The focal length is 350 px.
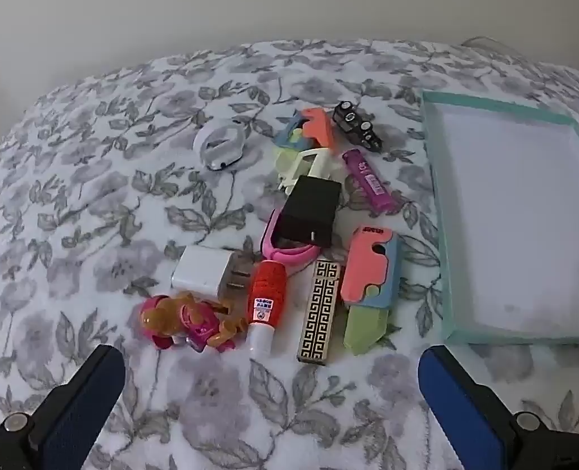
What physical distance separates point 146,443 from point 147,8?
73.3 centimetres

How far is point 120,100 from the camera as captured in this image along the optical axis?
52.9 cm

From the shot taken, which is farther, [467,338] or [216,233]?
[216,233]

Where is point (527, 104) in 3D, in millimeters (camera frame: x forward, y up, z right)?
(395, 195, 352)

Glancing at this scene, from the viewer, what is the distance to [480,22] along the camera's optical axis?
0.482m

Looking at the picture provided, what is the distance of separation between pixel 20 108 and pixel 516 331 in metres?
1.232

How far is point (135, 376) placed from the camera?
0.244 metres

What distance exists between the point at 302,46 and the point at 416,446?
0.587 metres

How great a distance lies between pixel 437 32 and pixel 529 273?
49.5cm

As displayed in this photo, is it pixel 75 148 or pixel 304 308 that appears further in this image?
pixel 75 148

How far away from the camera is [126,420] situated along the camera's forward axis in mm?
222

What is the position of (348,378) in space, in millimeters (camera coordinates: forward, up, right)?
(229, -102, 43)

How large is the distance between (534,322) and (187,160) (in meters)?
0.395

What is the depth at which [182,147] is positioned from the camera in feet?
1.324

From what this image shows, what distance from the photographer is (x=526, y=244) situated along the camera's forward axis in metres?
0.268

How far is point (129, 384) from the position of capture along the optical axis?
240 mm

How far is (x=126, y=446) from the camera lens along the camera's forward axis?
0.684ft

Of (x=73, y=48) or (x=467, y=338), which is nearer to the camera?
(x=467, y=338)

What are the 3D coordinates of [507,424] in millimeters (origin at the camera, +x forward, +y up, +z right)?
(63, -45, 54)

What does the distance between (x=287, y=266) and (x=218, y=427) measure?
5.57 inches

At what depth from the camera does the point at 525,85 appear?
16.71 inches

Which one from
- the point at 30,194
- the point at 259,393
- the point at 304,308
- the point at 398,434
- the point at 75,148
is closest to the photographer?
the point at 398,434

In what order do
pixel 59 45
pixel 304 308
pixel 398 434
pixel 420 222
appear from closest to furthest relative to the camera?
1. pixel 398 434
2. pixel 304 308
3. pixel 420 222
4. pixel 59 45
